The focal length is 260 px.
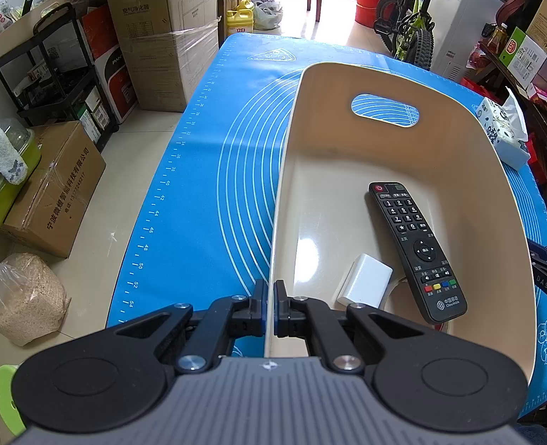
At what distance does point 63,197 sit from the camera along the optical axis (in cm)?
61.5

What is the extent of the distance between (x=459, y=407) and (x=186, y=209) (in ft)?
0.884

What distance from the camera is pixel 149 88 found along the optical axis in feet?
2.873

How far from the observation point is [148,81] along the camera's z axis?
0.842 m

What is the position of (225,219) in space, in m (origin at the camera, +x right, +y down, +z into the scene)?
(-0.048, -0.003, 0.262)

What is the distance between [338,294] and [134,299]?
0.621 feet

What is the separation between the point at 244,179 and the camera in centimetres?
28.6

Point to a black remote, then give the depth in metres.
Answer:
[416,249], 0.217 metres

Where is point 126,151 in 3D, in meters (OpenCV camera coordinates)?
(-0.560, -0.270, 0.868)

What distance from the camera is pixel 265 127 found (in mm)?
325

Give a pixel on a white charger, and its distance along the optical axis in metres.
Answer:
(364, 284), 0.218 metres

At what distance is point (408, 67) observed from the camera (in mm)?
455

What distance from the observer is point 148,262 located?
236 mm

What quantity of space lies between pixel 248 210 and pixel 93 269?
26.33 inches

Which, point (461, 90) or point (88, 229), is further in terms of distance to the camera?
point (88, 229)

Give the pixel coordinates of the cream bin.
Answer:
[280, 189]

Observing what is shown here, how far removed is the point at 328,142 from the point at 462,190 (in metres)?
0.165

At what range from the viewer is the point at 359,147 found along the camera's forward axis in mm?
295

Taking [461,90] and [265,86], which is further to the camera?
[461,90]

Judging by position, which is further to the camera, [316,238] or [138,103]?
[138,103]
